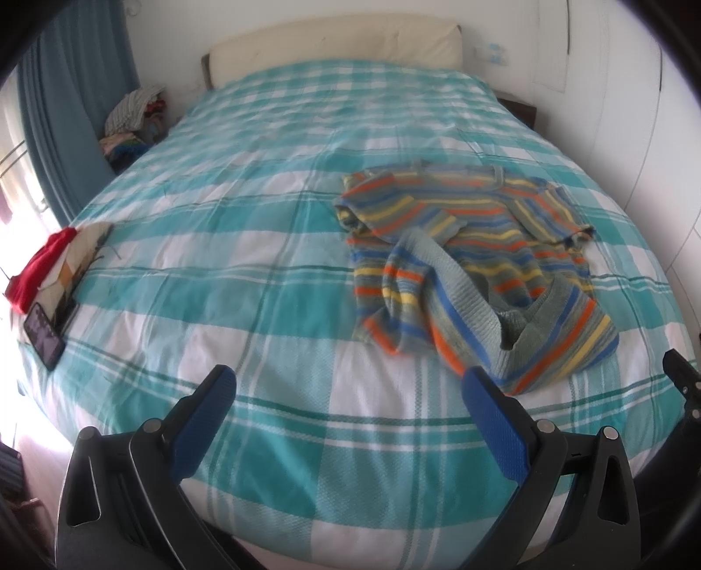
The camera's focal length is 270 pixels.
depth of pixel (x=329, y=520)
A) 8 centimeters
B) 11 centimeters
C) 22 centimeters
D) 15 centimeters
D) 15 centimeters
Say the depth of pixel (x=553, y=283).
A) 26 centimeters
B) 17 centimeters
A) 26 centimeters
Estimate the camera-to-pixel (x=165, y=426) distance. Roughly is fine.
6 centimeters.
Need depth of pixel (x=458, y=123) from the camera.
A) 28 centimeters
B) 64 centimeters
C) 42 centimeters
B) 64 centimeters
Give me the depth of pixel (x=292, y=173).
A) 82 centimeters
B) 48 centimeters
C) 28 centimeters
B) 48 centimeters
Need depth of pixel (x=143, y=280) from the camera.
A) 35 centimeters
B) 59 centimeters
A) 35 centimeters
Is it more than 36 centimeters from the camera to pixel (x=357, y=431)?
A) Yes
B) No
B) No
